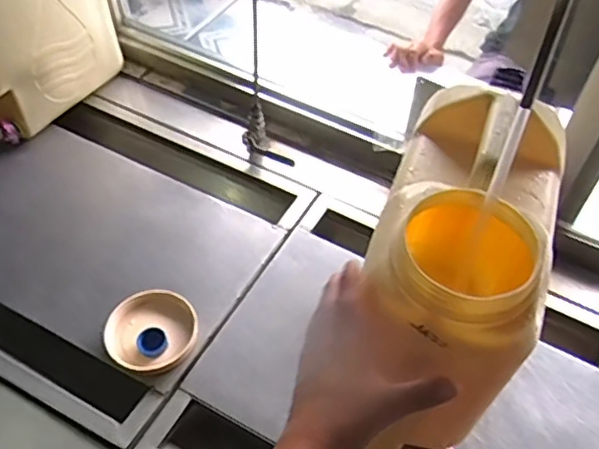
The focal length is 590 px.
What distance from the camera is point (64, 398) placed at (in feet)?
2.753

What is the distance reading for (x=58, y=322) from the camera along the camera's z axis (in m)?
0.913

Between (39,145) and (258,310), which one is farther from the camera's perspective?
(39,145)

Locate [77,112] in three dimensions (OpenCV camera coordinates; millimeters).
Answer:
(-451, -229, 1237)

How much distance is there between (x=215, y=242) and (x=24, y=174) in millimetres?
406

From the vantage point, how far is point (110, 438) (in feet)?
2.638

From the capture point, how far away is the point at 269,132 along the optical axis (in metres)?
1.177

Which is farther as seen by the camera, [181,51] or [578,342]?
[181,51]

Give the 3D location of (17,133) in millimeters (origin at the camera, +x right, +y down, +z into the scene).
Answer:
(-522, -169, 1130)

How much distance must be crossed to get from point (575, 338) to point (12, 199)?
1011 millimetres

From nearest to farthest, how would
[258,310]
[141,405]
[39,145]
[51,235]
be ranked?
[141,405], [258,310], [51,235], [39,145]

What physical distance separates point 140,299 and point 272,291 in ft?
0.664

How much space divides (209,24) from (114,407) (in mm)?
962

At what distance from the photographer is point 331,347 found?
1.563 ft

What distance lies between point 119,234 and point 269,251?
0.256 metres

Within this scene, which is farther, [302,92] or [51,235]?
[302,92]

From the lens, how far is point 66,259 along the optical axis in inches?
38.94

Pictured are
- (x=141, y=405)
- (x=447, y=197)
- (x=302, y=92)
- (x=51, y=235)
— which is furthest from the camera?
(x=302, y=92)

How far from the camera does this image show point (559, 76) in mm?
996

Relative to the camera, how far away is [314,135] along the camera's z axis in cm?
114.9

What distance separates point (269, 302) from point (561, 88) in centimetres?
66.0

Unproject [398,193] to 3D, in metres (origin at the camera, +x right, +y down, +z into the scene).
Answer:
(0.100, -0.032, 0.588)

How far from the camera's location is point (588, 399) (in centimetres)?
85.6
